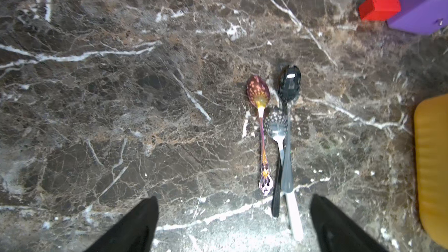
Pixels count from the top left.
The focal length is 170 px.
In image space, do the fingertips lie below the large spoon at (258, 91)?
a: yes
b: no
a
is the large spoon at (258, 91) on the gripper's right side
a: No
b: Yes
b
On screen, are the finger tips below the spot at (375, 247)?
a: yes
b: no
b
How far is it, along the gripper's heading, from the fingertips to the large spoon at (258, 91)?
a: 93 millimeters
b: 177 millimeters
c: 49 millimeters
b
